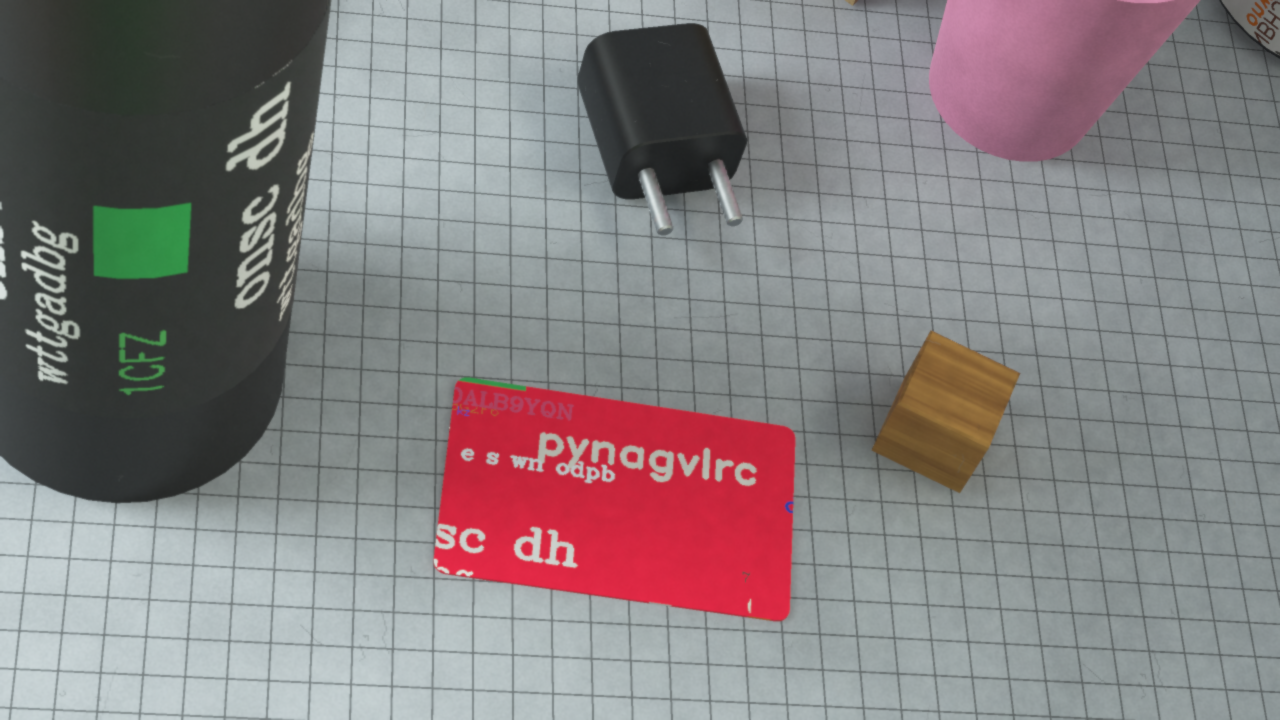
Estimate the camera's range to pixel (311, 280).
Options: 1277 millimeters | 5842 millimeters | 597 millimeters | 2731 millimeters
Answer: 597 millimeters
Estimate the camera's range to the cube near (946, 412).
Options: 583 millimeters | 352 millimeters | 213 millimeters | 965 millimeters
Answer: 583 millimeters
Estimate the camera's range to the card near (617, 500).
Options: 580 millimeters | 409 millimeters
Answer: 580 millimeters
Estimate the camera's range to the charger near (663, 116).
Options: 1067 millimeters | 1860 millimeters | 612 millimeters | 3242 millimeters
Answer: 612 millimeters
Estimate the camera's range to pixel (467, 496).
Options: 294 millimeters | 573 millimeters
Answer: 573 millimeters
